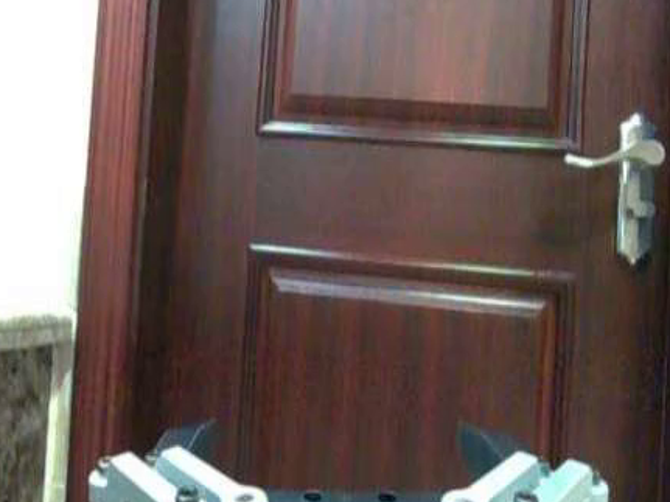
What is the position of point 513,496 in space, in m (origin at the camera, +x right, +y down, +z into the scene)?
(0.048, 0.049, 0.134)

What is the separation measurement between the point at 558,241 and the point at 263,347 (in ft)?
1.340

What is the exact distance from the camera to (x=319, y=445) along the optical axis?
0.682m

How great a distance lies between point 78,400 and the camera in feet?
1.955

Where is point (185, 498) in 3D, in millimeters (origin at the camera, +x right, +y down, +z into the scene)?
(-38, 47, 126)

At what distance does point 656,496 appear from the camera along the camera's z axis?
0.637 m

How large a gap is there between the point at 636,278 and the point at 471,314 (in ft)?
0.685

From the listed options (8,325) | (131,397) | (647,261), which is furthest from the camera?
(647,261)

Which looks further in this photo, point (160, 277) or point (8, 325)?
point (160, 277)

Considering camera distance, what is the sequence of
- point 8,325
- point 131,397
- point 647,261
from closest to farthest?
point 8,325 → point 131,397 → point 647,261

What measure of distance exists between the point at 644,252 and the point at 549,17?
0.261 metres

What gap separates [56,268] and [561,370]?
65.1 centimetres

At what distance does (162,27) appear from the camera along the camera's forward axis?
65.1cm

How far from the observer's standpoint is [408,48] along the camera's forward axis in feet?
2.308

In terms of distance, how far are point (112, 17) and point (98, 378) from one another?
0.336 meters

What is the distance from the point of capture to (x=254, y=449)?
688 mm

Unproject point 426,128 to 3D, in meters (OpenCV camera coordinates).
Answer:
(0.126, -0.125, 0.695)

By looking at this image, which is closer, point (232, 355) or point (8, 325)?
point (8, 325)

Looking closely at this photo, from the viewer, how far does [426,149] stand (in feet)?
2.273

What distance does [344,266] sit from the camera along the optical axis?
0.693 metres

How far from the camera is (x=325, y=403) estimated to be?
684 mm

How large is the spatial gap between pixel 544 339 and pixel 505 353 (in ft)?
0.168

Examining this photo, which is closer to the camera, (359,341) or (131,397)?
(131,397)
